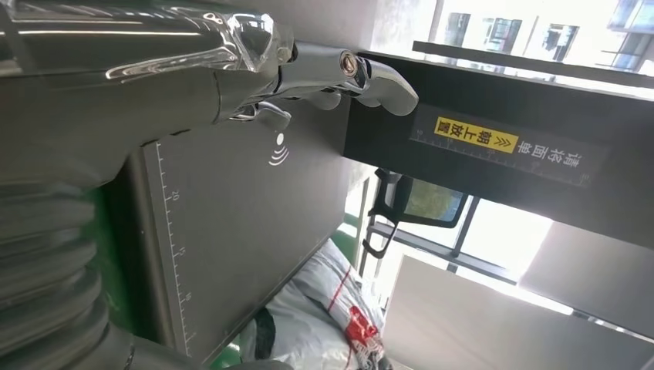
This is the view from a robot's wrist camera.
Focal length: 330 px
what depth is pixel (129, 323) at
Use centimetres.
Answer: 26.0 cm
